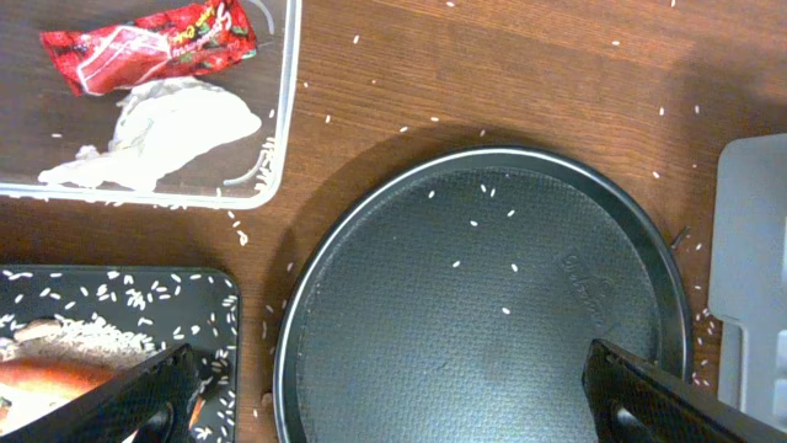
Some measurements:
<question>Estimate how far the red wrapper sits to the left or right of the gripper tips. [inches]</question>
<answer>6.7 to the left</answer>
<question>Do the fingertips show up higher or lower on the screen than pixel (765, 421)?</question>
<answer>higher</answer>
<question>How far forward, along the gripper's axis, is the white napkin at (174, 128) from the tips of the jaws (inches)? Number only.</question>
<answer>8.0</answer>
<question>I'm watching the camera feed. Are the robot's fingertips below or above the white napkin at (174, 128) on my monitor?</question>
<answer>below</answer>
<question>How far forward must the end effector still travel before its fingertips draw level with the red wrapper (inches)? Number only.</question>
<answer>9.1</answer>
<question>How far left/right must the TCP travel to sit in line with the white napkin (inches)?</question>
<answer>6.0 to the left</answer>
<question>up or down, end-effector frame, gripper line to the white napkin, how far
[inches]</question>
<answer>0.4 up</answer>
